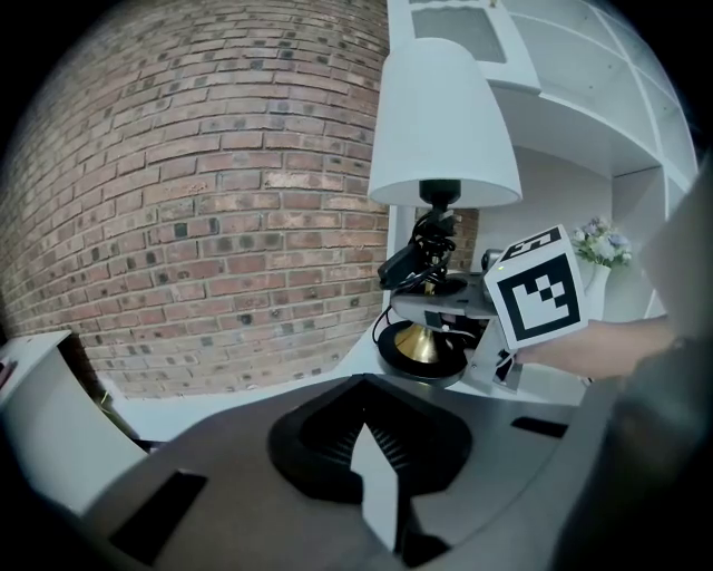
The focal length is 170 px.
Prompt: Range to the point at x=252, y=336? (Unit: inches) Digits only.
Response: 19.5

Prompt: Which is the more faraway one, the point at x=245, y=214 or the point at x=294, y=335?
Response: point at x=294, y=335

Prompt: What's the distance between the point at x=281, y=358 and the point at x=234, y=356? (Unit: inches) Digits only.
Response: 6.6

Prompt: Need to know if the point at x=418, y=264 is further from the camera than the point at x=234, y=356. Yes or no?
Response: no

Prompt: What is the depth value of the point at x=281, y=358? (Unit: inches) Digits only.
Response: 22.5

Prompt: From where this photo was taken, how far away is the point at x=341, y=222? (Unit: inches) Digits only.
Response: 20.2

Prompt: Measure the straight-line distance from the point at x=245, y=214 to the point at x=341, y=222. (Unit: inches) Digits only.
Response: 11.1

